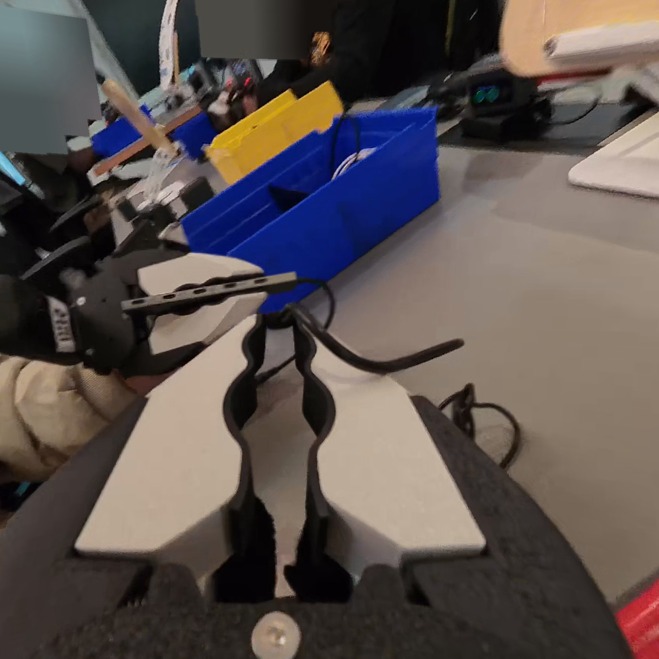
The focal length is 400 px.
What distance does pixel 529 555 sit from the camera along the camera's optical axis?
6.4cm

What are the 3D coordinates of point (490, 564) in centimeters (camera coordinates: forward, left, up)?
(6.2, -2.4, -3.6)

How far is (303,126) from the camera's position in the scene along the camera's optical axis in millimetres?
967

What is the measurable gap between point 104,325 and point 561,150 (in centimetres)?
52.3

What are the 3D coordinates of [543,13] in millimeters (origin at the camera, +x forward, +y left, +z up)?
(388, -175, 262)

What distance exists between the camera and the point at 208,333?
274 mm

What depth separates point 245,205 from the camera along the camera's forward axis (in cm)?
59.9

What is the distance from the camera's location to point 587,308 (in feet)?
1.07

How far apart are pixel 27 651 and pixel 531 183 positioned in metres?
0.55

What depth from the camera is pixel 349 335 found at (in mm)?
403

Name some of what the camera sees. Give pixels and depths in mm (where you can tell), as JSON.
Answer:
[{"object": "blue bin", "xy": [323, 211], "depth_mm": 444}, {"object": "black usb-c cable", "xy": [392, 366]}, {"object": "yellow bin", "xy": [271, 133], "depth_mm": 932}, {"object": "hub", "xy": [208, 292], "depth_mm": 273}]

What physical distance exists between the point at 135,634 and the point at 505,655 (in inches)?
1.76

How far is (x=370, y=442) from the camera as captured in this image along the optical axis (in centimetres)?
8.3

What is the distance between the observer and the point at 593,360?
0.29 m
